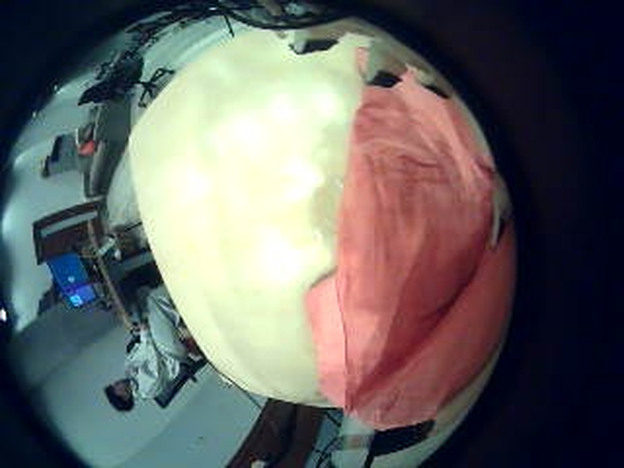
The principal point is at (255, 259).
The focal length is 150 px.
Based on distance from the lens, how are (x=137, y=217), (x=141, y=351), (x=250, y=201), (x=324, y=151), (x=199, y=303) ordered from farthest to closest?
(x=137, y=217)
(x=141, y=351)
(x=199, y=303)
(x=250, y=201)
(x=324, y=151)

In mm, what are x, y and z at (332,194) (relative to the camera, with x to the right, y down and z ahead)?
(67, -57, 111)

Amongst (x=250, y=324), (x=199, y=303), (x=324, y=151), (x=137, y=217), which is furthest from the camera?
(x=137, y=217)

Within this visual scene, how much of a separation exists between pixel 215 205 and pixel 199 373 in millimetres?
2324

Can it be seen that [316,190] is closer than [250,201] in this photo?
Yes

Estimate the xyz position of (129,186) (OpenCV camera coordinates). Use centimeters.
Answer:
(-185.3, -108.6, 157.0)

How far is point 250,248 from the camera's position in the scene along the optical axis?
0.550 feet

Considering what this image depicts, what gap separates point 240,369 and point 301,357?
18.7 centimetres

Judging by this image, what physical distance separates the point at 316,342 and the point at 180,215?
9.99 inches

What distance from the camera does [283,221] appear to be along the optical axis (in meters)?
0.14

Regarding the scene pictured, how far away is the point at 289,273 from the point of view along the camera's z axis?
15.7 cm

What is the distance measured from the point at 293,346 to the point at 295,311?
71 millimetres

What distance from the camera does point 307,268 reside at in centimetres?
14.5

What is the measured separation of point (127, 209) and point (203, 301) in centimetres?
265.6

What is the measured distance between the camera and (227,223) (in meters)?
0.17

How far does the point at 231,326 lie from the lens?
0.24 meters

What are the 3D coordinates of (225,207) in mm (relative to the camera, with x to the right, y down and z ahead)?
(-35, -61, 163)

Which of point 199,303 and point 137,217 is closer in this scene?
point 199,303

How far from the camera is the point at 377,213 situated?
0.07 metres

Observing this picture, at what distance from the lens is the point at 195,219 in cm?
19.0

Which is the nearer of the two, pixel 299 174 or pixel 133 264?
pixel 299 174

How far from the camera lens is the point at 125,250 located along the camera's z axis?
182.7cm

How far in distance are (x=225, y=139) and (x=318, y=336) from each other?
246 millimetres
